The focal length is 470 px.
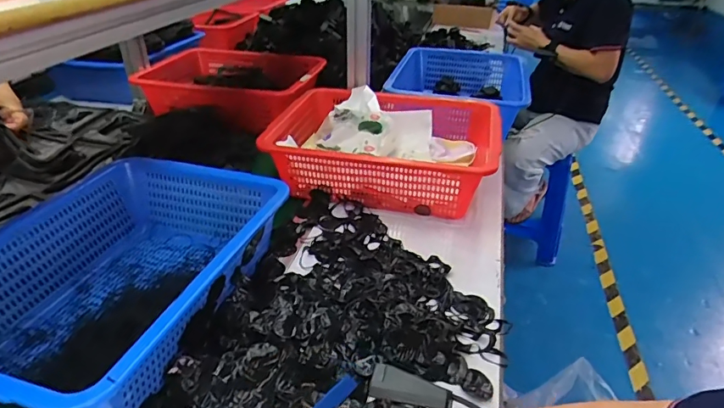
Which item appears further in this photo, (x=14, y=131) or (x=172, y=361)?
(x=14, y=131)

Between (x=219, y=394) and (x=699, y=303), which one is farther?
(x=699, y=303)

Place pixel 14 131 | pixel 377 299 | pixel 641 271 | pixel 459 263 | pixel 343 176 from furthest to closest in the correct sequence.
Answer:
pixel 641 271 > pixel 14 131 > pixel 343 176 > pixel 459 263 > pixel 377 299

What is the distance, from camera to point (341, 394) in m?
0.378

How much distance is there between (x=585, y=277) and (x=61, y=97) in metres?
1.733

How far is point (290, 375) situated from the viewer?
1.687 ft

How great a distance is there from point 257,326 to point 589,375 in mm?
745

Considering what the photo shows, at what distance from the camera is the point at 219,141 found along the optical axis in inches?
37.24

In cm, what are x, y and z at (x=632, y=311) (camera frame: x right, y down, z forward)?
(90.8, 36.2, 159.5)

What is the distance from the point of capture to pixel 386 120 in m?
0.881

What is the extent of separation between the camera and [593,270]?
1.762 metres

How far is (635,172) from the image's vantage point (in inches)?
101.96

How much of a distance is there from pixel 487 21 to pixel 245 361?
2.045 m

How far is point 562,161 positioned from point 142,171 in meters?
1.383

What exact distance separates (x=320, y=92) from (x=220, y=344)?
21.47 inches

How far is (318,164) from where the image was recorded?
75.6 centimetres

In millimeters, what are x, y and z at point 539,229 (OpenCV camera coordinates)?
(662, 95, 1768)

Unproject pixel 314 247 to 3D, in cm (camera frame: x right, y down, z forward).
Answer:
(-7.1, 6.5, 71.4)

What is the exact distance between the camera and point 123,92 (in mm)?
1182

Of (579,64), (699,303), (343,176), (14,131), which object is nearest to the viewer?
(343,176)

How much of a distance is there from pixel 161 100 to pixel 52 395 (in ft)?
2.538

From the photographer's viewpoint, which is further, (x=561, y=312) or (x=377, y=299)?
(x=561, y=312)

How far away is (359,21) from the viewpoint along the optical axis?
89.5 centimetres
